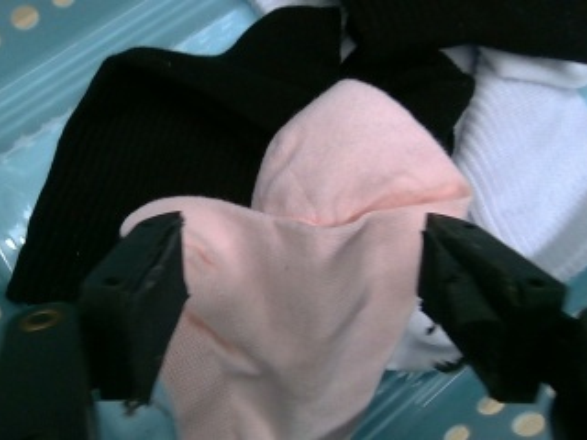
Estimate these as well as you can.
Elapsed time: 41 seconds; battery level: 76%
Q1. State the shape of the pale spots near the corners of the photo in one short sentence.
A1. The pale spots are round.

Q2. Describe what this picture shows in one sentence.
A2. A dark gripper is positioned around a pink sock lying with black and white socks in a blue basket.

Q3. Estimate the distance that separates the black ribbed sock at pixel (166, 129) and the pink sock at pixel (321, 239). Roughly is fine. Use a full sentence.
A3. The distance from the black ribbed sock at pixel (166, 129) to the pink sock at pixel (321, 239) is 7cm.

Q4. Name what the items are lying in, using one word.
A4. Basket

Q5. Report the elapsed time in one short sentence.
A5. The elapsed time is 41 seconds.

